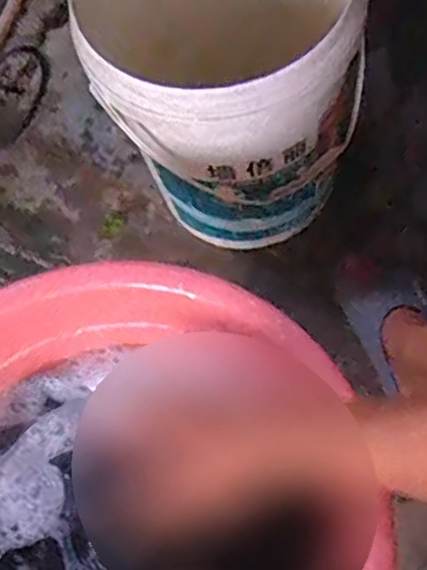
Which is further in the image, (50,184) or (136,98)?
(50,184)

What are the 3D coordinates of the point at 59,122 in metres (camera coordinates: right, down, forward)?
(-0.245, -0.255, 1.111)

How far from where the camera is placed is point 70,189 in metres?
1.051

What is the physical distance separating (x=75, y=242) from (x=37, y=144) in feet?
0.629

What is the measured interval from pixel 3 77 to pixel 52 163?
0.607 feet

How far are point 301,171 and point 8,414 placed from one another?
1.466ft

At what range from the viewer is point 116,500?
23.74 inches

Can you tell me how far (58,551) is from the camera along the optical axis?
581 millimetres

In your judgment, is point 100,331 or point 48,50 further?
point 48,50

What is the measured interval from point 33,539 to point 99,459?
0.090 m

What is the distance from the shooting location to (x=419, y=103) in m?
1.083

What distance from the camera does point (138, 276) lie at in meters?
0.607

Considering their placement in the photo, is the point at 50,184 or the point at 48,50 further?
the point at 48,50

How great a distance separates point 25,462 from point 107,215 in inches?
19.08

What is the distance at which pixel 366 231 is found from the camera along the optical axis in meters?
0.945

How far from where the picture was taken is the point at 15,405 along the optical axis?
0.649m

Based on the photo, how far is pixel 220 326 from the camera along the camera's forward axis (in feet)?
1.945

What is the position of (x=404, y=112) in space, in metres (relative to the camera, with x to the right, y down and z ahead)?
(0.309, -0.274, 1.086)

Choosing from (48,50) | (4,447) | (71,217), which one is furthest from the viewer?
(48,50)

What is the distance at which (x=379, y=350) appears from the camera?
2.812 ft

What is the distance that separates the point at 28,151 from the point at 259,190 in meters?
0.444

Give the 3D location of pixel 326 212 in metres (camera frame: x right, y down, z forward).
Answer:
(0.161, -0.101, 0.949)

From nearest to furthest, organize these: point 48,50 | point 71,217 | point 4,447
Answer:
point 4,447 → point 71,217 → point 48,50
